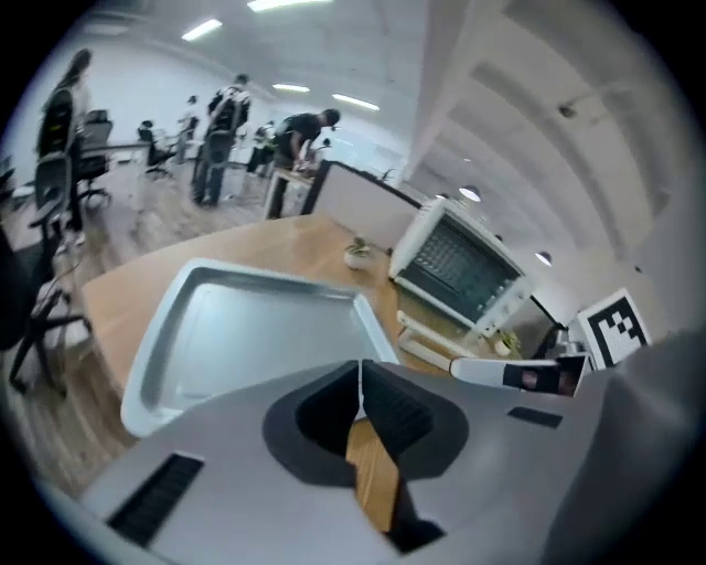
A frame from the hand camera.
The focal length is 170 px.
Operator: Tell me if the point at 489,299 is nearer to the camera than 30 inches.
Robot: Yes
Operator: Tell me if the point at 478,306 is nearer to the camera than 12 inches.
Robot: No
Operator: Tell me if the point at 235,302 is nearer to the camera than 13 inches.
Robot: Yes
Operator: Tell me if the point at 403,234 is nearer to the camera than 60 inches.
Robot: Yes
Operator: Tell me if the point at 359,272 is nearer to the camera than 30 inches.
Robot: Yes
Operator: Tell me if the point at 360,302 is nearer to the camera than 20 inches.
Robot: Yes
